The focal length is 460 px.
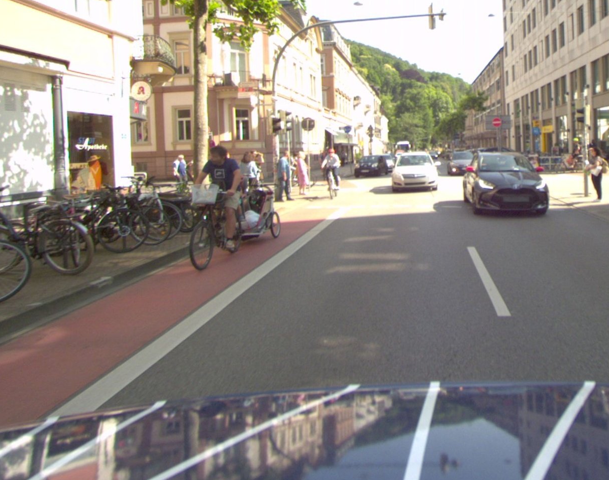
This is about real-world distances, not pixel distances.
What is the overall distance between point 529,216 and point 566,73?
109ft

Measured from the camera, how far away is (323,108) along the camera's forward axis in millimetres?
46975

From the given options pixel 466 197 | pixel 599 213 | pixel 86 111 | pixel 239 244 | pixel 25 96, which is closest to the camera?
pixel 239 244

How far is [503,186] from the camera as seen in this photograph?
399 inches

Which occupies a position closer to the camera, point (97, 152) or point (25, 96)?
point (25, 96)

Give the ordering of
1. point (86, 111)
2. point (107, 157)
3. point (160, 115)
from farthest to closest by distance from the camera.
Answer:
point (160, 115)
point (107, 157)
point (86, 111)

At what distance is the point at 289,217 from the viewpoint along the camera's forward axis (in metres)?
13.3

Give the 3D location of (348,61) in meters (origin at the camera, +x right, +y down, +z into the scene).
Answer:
(6.18, -24.64, 62.05)

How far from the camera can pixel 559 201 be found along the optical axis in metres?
12.4

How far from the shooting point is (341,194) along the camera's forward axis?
18726 mm

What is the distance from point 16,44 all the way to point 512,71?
193 ft

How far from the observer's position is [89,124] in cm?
1693

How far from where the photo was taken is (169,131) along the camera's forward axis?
3160 centimetres

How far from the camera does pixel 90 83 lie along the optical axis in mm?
15630

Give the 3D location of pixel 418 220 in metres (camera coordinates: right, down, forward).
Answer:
(2.70, -0.39, 10.55)

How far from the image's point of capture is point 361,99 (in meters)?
67.8

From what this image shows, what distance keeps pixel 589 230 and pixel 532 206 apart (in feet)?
5.75

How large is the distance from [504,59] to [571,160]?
47465mm

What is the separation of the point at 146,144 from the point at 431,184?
2195 cm

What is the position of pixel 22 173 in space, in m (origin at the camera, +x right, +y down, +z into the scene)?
(-6.82, -1.89, 14.14)

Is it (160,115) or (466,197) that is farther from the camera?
(160,115)

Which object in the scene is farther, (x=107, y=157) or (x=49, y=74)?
(x=107, y=157)

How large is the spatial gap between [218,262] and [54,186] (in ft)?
28.5
